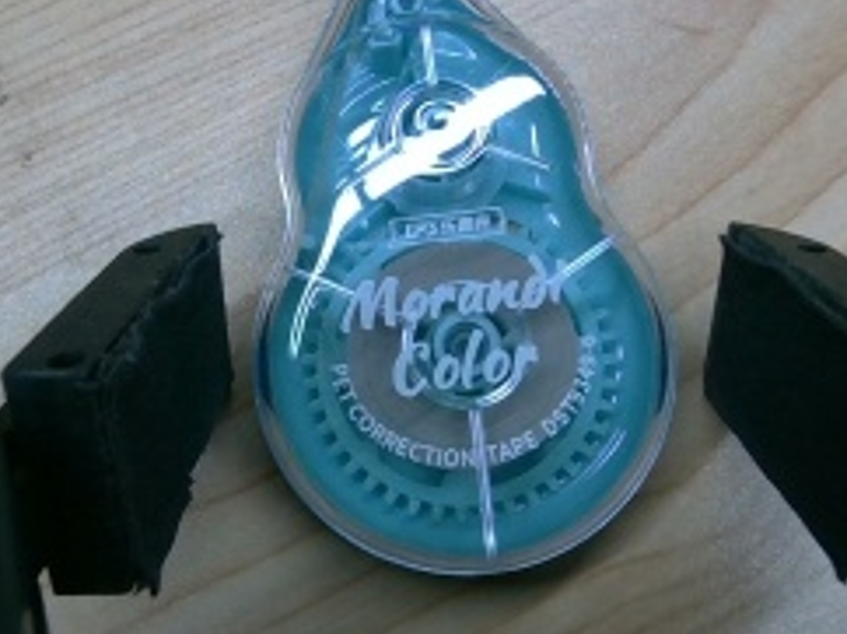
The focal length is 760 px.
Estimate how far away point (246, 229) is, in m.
0.11
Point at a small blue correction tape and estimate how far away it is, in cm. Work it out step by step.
Position in the image: (463, 359)
Endpoints: (436, 572), (511, 27)
Span in pixels = √((511 - 436)² + (572 - 27)²) = 550 px
True span ≈ 7.1 cm
Distance = focal length × true span / span in pixels = 760 × 7.1 / 550 = 9.8 cm
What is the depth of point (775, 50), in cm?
11.7
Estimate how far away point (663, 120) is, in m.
0.11
